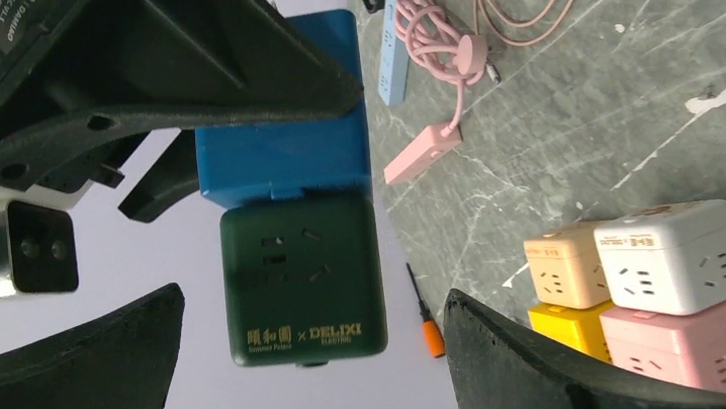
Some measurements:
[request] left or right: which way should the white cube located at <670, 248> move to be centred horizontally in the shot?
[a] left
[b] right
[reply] [a]
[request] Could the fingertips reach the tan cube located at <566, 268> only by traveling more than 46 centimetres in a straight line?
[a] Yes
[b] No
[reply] [b]
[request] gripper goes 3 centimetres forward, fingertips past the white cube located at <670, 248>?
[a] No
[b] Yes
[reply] [a]
